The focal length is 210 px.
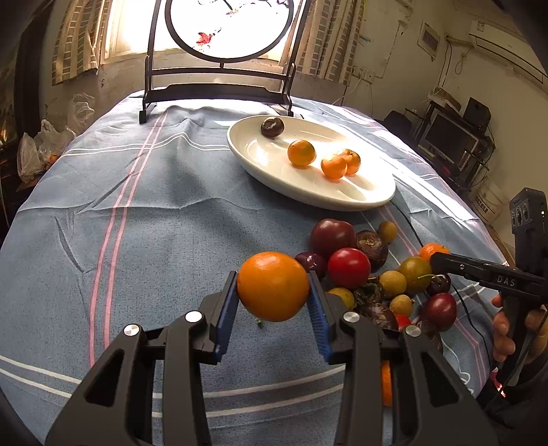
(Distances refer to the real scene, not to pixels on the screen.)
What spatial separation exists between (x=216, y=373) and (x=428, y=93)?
206.6 cm

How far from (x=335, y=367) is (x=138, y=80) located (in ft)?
4.38

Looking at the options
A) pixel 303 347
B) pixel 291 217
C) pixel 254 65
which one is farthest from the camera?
pixel 254 65

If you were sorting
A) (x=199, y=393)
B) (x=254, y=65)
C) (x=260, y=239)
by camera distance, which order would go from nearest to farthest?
(x=199, y=393), (x=260, y=239), (x=254, y=65)

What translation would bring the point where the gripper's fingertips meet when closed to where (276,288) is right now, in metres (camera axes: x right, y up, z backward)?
(0.002, 0.005, 0.033)

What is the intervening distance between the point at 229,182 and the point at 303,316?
170mm

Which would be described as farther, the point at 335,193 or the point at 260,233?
the point at 335,193

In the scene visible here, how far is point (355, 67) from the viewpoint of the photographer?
3.280 ft

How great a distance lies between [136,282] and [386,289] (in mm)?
203

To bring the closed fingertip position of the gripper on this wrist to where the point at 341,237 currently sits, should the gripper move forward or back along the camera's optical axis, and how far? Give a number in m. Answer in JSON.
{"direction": "forward", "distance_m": 0.034}

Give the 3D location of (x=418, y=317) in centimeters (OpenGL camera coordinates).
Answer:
(14.3, -9.0, -15.4)

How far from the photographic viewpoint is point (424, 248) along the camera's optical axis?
192 millimetres

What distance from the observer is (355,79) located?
106.4cm

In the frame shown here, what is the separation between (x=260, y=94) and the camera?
1.505ft

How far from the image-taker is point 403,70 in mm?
1008

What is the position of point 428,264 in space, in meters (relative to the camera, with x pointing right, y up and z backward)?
(0.155, -0.039, -0.164)

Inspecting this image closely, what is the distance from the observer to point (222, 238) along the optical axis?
0.18 metres

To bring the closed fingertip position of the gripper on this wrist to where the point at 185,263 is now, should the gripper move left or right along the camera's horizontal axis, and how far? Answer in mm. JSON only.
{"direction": "left", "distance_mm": 68}

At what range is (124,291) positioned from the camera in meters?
0.12

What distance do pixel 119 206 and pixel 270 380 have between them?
0.21 m

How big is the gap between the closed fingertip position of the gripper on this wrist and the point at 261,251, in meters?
0.05

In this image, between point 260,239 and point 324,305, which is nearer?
point 324,305

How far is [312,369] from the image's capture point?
0.12 meters

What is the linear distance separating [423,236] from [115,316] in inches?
13.85

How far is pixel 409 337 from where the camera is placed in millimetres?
61

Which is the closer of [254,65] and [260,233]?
[260,233]

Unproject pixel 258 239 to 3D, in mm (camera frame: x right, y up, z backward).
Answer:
(-11, -12, -180)
